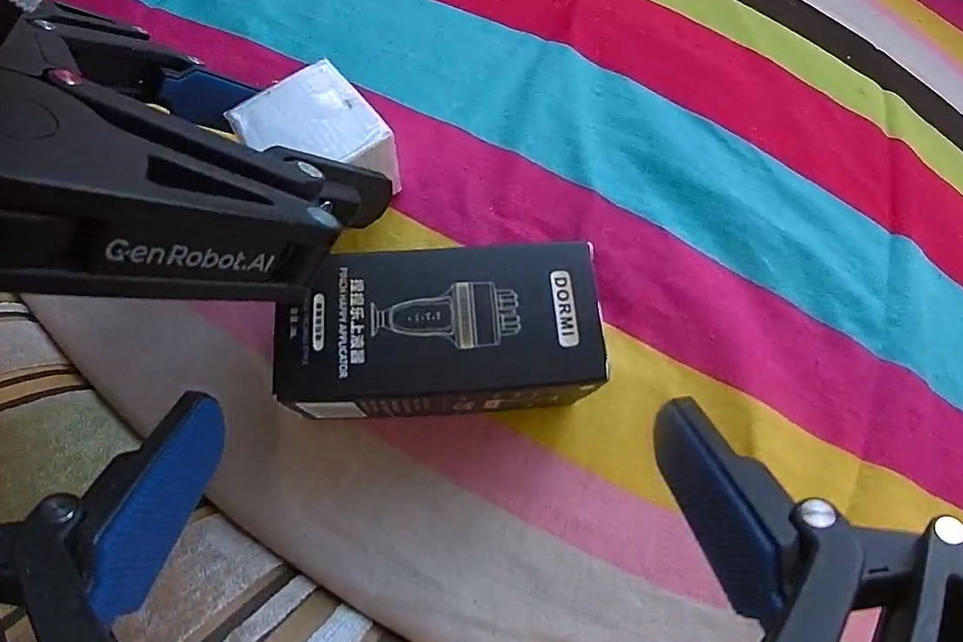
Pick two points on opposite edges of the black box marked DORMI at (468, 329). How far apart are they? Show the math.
True size: about 8.1 cm
Edges: (275, 340), (601, 322)
Apparent size = sqrt((601 - 275)^2 + (340 - 322)^2) = 326 px
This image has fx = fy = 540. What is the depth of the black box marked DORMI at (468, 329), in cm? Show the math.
Depth = focal length * true size / apparent size = 540 * 8.1 / 326 = 13.4 cm
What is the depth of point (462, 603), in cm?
13.1
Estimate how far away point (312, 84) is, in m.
0.169
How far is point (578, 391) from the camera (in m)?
0.134
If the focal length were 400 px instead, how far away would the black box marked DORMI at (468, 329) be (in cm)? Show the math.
Depth = focal length * true size / apparent size = 400 * 8.1 / 326 = 9.9 cm
